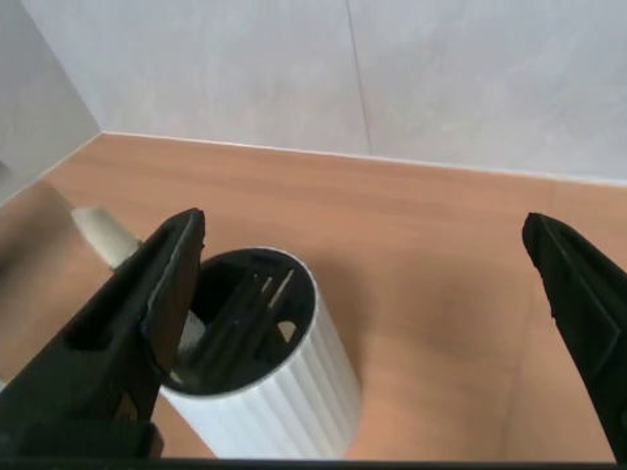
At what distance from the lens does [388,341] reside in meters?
0.542

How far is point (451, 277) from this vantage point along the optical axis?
1.964ft

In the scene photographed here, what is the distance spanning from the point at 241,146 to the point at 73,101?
46.4cm

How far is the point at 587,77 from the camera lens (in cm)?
54.4

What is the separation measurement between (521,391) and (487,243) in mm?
239

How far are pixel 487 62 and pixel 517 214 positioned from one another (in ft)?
0.763

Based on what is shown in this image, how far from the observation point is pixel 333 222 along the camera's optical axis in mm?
751

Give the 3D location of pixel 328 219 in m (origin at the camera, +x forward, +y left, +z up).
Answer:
(0.757, -0.027, 0.026)

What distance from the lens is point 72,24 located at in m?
0.968

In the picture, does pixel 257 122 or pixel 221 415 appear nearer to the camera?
pixel 221 415

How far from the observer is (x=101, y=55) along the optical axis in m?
0.995

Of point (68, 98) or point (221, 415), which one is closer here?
point (221, 415)

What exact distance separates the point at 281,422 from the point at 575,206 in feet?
1.815

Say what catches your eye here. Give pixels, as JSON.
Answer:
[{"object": "pale utensil handle", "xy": [109, 235]}]

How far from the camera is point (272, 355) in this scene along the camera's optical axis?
13.15 inches

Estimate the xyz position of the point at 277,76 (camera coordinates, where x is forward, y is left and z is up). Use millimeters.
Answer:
(793, 66, 295)

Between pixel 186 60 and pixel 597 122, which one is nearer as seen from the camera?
pixel 597 122

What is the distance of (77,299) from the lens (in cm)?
73.6
